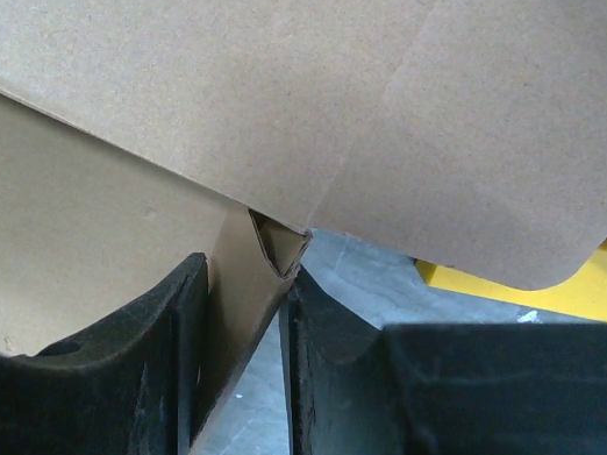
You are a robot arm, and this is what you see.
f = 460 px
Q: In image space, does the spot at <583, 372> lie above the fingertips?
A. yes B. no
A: B.
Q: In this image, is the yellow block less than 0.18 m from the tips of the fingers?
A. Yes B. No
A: A.
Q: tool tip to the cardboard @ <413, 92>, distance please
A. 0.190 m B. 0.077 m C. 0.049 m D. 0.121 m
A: B.
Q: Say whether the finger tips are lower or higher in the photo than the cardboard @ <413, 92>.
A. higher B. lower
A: B.
